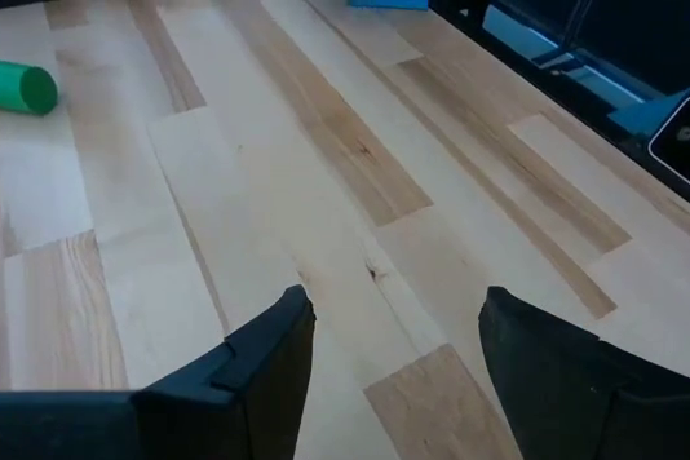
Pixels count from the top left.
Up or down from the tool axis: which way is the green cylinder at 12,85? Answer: up
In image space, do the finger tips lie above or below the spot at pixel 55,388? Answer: above
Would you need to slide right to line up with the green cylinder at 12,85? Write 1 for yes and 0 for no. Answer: 0
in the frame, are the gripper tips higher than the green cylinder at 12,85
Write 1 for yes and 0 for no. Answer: 0
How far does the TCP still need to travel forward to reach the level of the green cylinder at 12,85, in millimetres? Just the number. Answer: 182
